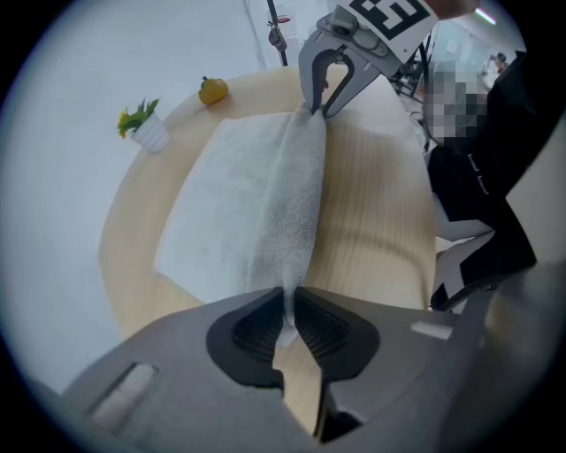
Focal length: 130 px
Query: Taking depth into account, what's the distance between the spot at (332, 341) and the towel at pixel (287, 204) (inches)?
Result: Around 4.8 inches
Query: Compute the depth of the spot at (302, 214) in camera coordinates. Give it in inches.
Result: Around 5.3 inches
Query: how far is it the spot at (249, 118) to the spot at (351, 165)
Give it in inches.
Result: Around 8.4 inches
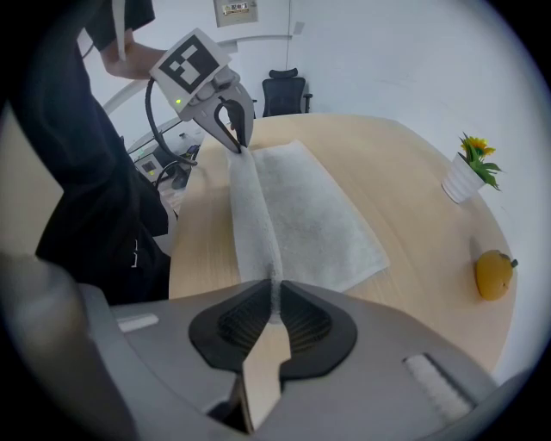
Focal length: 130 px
Query: Taking depth into account, what's the distance between the spot at (188, 293) and the towel at pixel (311, 211) (inches)?
Result: Around 7.4 inches
Query: Compute the depth of the spot at (188, 293) in camera coordinates. Give it in inches.
Result: Around 4.9 inches
Query: how far is it the spot at (275, 219) to the spot at (325, 236)
Give it in inches.
Result: Around 2.7 inches
